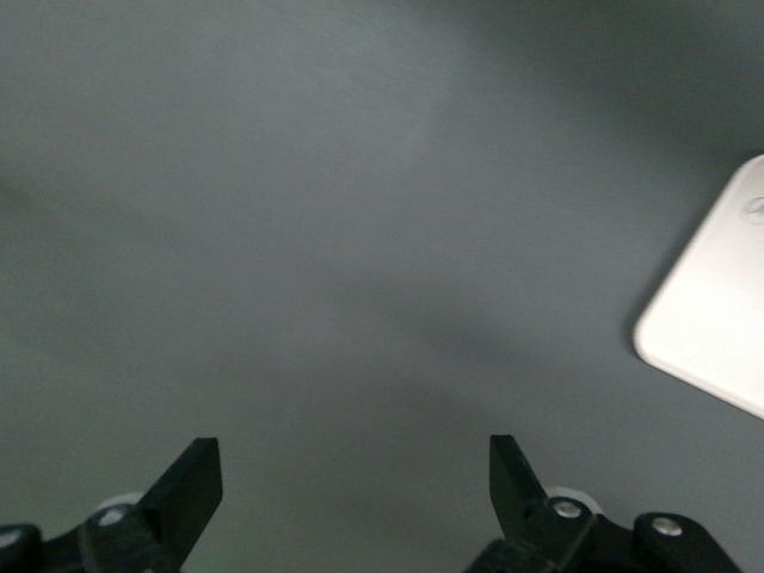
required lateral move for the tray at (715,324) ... right
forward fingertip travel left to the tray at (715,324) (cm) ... 28.0
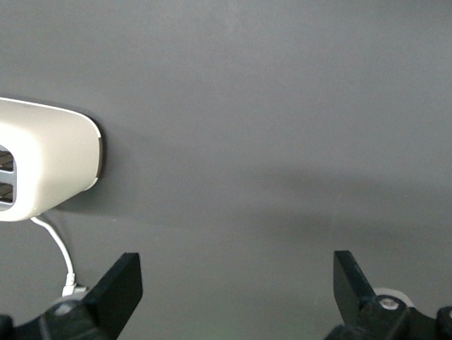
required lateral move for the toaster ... left
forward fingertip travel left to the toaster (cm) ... 24.2
